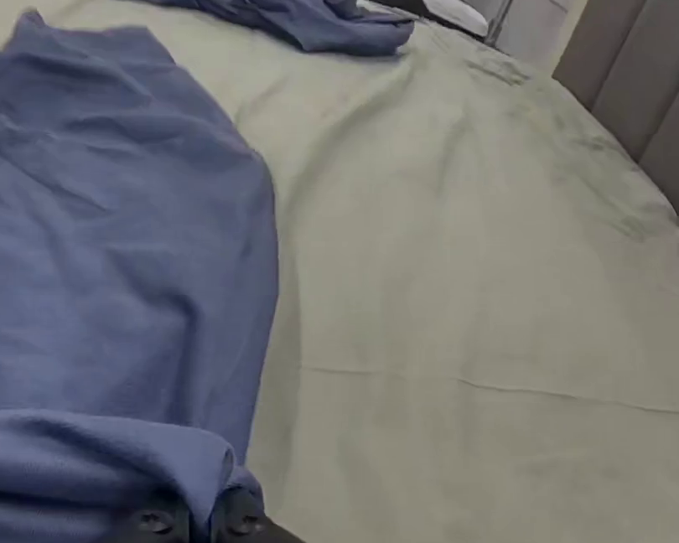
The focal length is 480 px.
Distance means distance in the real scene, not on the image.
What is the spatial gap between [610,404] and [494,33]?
11.157ft

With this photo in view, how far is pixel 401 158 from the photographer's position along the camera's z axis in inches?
13.96

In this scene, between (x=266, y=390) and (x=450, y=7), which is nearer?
(x=266, y=390)

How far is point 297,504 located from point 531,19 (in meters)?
3.27

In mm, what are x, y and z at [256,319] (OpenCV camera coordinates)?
(-33, 19, 190)

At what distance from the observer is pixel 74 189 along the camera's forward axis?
20.5 centimetres

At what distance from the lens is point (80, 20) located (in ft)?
1.18

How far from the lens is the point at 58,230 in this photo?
184 millimetres

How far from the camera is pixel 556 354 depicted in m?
0.27

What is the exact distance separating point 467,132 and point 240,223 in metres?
0.31

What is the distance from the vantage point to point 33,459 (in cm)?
9.8

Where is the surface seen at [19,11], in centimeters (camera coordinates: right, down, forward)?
(-29.0, -26.5, 34.6)

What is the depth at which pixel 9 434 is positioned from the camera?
0.327 feet

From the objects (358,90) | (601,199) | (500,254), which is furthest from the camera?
(601,199)

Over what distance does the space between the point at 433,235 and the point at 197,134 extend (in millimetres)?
154

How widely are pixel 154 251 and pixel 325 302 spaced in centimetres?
8.1

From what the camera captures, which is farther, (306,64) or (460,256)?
(306,64)

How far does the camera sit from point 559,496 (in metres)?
0.20

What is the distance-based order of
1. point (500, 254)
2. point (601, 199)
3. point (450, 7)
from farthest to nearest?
point (450, 7) > point (601, 199) > point (500, 254)

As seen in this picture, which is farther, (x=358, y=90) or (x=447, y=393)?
(x=358, y=90)

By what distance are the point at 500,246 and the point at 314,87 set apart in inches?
7.96

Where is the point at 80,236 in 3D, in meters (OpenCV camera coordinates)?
(-0.113, -0.017, 0.188)

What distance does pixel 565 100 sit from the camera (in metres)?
0.78
